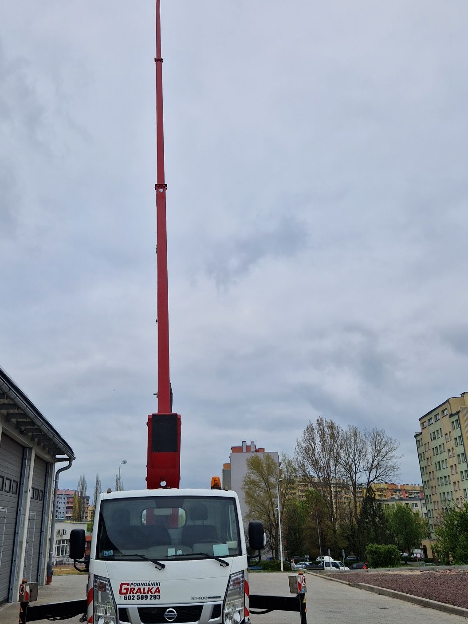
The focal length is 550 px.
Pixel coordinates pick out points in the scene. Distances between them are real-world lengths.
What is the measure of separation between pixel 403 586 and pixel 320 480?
2688 cm

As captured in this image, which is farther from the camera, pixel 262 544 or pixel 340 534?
pixel 340 534

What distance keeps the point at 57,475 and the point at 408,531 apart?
4910 cm

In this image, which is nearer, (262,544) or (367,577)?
(262,544)

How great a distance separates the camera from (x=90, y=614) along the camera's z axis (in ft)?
18.8

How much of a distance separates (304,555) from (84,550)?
5108 centimetres

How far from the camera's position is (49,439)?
15344 mm

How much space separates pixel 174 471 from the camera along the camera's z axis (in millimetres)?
7722

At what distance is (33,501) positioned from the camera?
16.3m

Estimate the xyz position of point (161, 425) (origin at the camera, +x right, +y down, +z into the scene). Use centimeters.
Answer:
(-103, 160, 783)

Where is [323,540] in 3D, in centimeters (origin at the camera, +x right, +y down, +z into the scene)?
(775, 2000, 4979)

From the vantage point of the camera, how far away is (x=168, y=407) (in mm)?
8309

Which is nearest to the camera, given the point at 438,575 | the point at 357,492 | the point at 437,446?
the point at 438,575

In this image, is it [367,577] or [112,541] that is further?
[367,577]

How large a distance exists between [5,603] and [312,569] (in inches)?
877

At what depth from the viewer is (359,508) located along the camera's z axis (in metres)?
43.0

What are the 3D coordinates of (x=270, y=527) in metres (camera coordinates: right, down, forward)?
(3.10, 18.58, 48.90)

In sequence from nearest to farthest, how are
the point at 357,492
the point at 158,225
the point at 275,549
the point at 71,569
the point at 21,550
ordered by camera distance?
the point at 158,225 → the point at 21,550 → the point at 71,569 → the point at 357,492 → the point at 275,549

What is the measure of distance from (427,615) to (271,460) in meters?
39.2

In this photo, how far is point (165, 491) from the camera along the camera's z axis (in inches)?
254

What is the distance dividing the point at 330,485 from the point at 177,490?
39.2 meters

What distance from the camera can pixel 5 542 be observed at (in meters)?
13.0

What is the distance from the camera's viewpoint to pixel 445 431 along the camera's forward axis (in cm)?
6938
